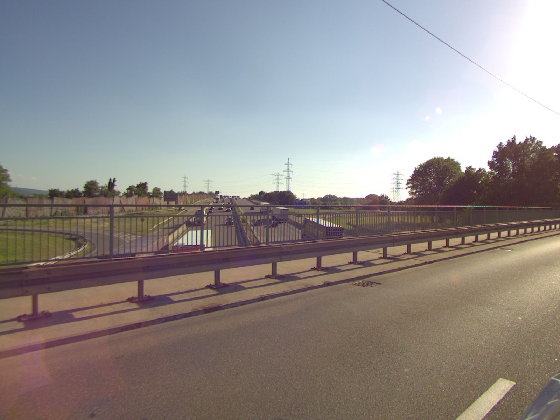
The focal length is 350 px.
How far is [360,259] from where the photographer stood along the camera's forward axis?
9.22m

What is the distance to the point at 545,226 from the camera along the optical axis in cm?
2242

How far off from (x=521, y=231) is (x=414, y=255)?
11.1 meters

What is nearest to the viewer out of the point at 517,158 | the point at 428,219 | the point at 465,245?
the point at 465,245

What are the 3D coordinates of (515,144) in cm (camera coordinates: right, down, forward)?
(3232, -865, 4706)

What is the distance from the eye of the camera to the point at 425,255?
9942mm

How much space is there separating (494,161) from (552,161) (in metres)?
6.88

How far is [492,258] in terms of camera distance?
9.99 meters

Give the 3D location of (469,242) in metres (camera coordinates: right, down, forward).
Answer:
(7.22, 1.18, 13.07)

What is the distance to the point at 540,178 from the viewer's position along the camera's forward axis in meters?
42.3

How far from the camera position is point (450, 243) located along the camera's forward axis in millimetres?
12262

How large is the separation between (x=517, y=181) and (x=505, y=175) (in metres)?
3.46

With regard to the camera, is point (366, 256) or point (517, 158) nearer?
point (366, 256)

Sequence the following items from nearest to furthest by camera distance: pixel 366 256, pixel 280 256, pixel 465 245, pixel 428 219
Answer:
pixel 280 256 → pixel 366 256 → pixel 465 245 → pixel 428 219

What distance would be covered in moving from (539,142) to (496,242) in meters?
42.2

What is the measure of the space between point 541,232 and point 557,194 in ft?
106

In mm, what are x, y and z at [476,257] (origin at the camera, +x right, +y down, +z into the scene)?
(5935, 1372, 10363)

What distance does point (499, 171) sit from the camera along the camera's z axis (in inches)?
1913

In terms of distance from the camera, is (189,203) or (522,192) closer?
(189,203)

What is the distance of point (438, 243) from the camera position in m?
12.7

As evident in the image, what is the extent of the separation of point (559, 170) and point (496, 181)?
12.5 metres

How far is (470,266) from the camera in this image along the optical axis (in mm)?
8600
